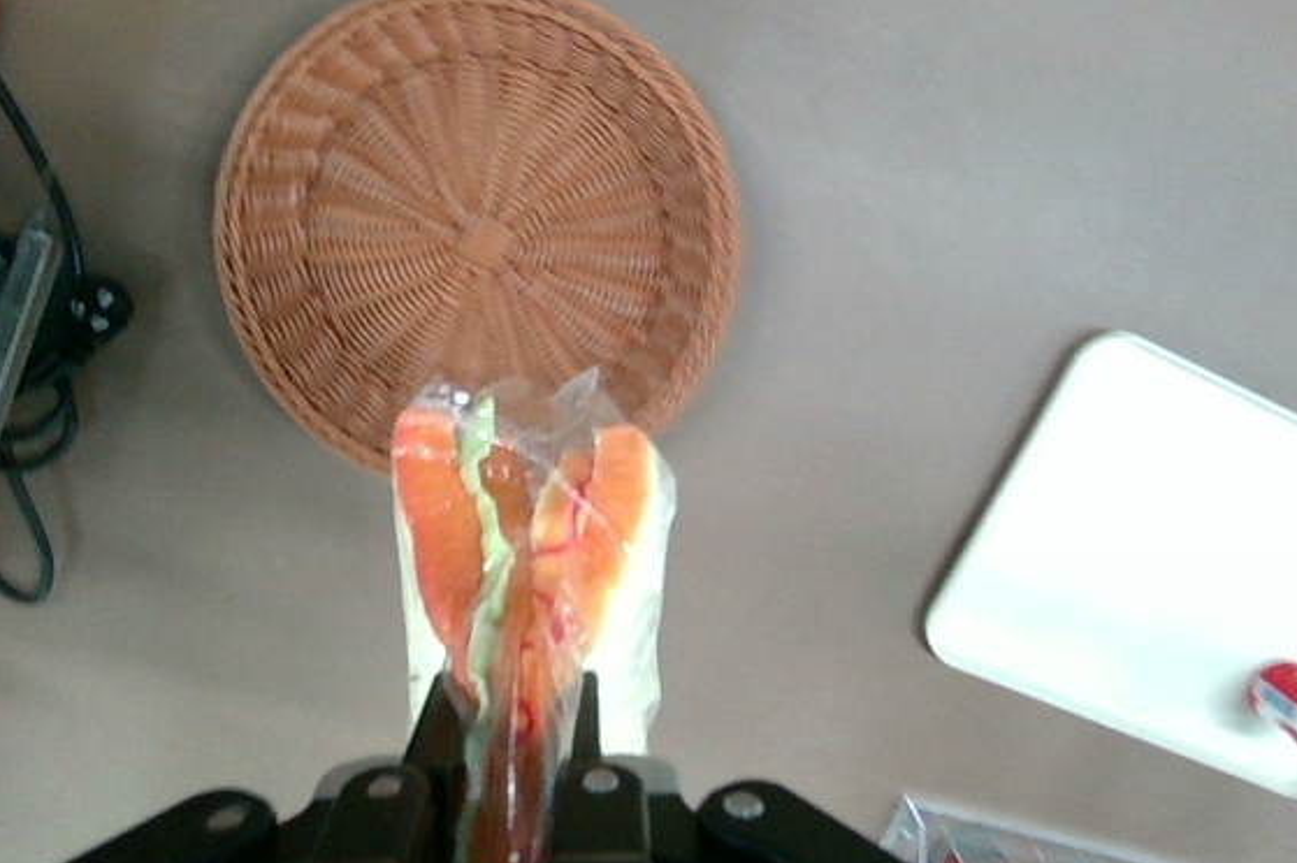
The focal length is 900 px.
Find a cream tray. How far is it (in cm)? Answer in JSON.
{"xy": [1163, 560], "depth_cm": 64.5}
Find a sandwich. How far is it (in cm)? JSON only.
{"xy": [532, 544], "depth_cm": 15.8}
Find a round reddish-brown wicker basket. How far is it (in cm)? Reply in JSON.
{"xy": [479, 209], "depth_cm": 53.2}
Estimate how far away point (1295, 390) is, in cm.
62.4
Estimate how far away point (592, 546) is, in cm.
15.8
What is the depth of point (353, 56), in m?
0.486
